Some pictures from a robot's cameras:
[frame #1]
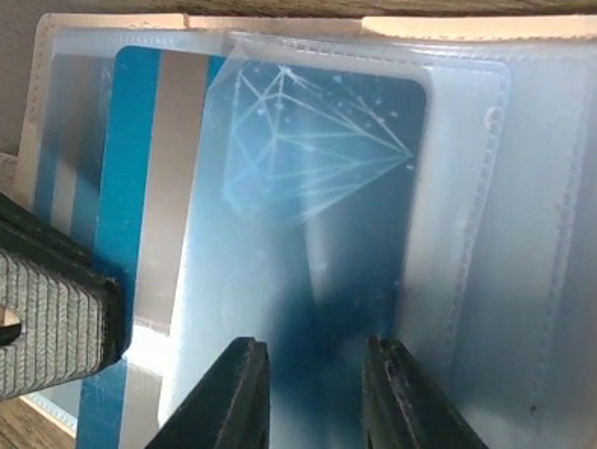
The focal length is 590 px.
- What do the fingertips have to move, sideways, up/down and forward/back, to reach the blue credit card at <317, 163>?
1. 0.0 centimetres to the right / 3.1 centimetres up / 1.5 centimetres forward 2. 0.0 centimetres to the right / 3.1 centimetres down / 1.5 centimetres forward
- 1
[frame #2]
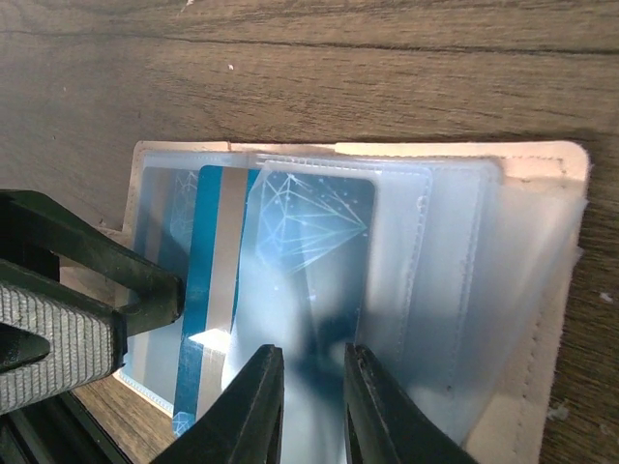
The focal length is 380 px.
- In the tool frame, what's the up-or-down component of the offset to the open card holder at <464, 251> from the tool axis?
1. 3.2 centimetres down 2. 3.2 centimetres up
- 2
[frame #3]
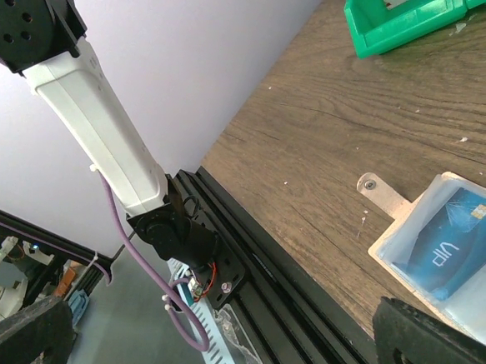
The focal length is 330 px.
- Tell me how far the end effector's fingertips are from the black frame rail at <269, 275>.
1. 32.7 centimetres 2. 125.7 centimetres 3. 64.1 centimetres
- 1
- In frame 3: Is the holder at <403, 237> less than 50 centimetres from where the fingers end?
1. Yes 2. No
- 1
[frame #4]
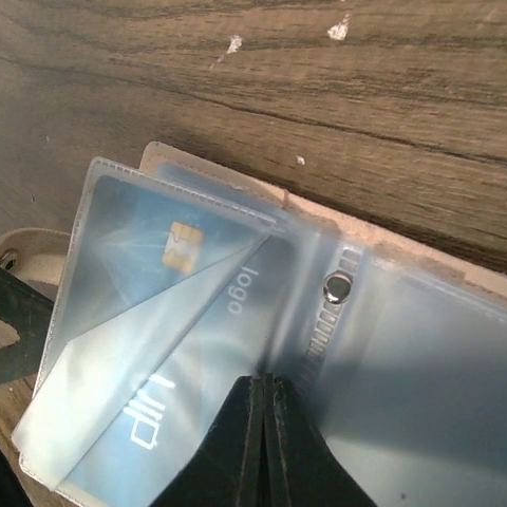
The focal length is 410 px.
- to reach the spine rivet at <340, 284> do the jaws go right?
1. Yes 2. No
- 1
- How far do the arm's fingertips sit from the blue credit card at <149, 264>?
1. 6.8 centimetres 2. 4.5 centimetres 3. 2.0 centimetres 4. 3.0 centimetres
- 2
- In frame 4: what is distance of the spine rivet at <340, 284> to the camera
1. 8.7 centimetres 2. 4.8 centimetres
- 1
